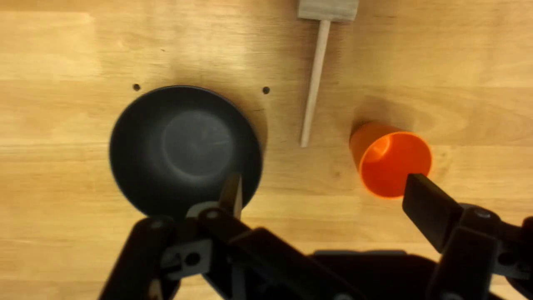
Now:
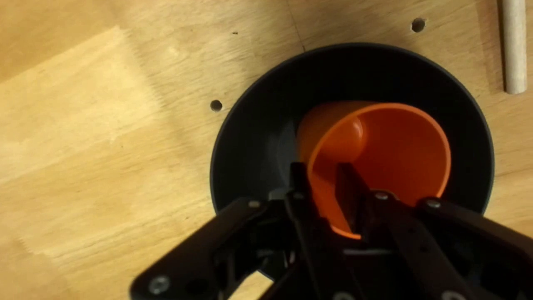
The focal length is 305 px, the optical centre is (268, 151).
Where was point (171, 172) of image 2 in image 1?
[91, 117]
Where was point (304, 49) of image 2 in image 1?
[201, 77]
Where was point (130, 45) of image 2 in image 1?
[92, 28]
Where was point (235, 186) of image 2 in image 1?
[128, 140]
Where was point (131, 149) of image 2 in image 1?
[67, 92]
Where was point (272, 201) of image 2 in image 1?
on the gripper
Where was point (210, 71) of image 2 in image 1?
[140, 65]
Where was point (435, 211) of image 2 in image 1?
on the gripper
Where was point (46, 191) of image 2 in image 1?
out of view
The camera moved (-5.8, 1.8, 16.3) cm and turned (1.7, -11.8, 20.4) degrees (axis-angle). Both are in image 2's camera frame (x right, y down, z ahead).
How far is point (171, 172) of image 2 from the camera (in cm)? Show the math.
Match in image 1: (91, 117)
Lens distortion: small
Corrected for the turn = (91, 117) rotated by (-1.7, 11.8, -20.4) degrees = (167, 176)
Parallax in x = 167 − 171 = -4 px, too small to triangulate
Estimated depth ≈ 27.4 cm
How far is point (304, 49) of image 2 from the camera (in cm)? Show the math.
Match in image 1: (201, 77)
Lens distortion: small
Corrected for the turn = (201, 77) rotated by (-1.7, 11.8, -20.4) degrees = (245, 105)
Parallax in x = 245 − 304 = -59 px
Pixels from centre = 245 − 268 = -23 px
Depth = (focal length × move right − pixels from centre × move ahead) ÷ parallax = (305 × (-5.8) − (-23) × 16.3) ÷ (-59) = (-1769 − (-374.9)) ÷ (-59) = -1394.1 ÷ (-59) = 23.6 cm
